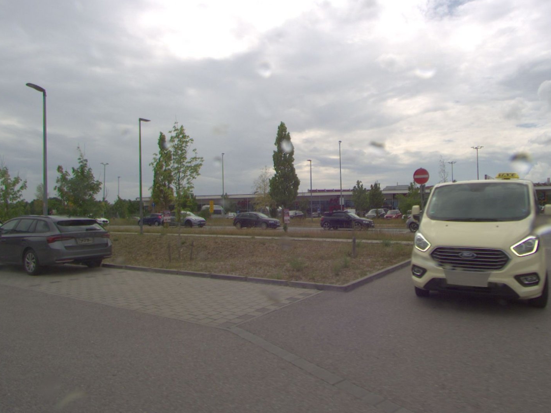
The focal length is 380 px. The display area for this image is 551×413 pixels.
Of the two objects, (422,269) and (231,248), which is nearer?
(422,269)

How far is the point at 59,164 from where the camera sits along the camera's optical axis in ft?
121

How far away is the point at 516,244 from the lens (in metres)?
4.95

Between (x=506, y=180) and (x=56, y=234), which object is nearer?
(x=506, y=180)

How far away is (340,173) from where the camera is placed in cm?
5094

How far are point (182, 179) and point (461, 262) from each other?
13.4 metres

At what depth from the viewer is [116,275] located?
9.91 meters

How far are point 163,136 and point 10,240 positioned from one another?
20122mm

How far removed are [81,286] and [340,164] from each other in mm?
45012

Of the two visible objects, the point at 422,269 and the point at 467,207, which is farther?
the point at 467,207

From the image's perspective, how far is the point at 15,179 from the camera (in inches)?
967

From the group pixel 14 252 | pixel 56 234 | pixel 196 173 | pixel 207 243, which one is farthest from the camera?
pixel 207 243

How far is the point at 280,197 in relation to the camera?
23.4 metres

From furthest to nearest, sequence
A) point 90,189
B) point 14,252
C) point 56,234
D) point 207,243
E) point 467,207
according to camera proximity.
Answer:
point 90,189
point 207,243
point 14,252
point 56,234
point 467,207

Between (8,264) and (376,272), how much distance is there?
1123 cm

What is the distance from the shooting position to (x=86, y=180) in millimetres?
20621

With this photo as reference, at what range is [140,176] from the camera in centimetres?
2511

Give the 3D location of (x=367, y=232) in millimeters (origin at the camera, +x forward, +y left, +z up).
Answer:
(20326, -5007, -1351)

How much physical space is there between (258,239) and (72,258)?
9.91 m

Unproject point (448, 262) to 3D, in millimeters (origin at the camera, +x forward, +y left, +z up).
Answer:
(5459, -2574, -799)

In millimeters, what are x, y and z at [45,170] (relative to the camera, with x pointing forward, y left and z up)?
(14719, 8256, 1261)

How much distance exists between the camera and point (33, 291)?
7946mm

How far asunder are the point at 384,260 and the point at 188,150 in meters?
9.85
